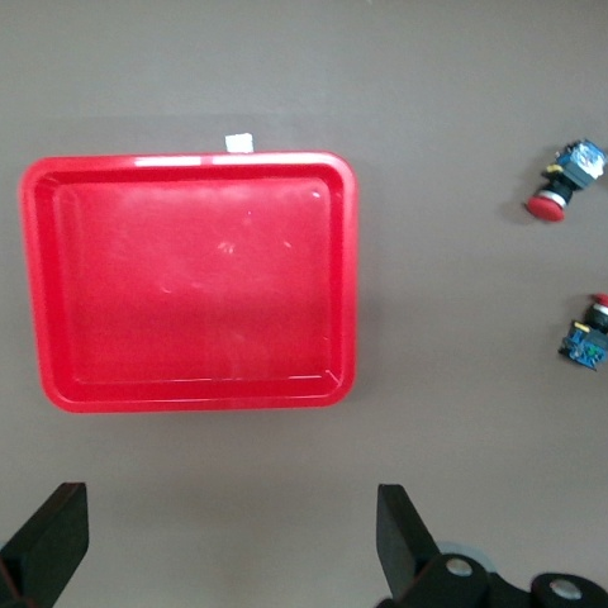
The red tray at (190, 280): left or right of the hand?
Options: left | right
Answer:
left
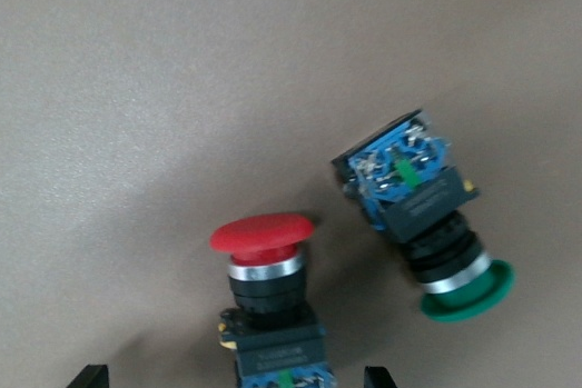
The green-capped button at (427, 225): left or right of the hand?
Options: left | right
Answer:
right
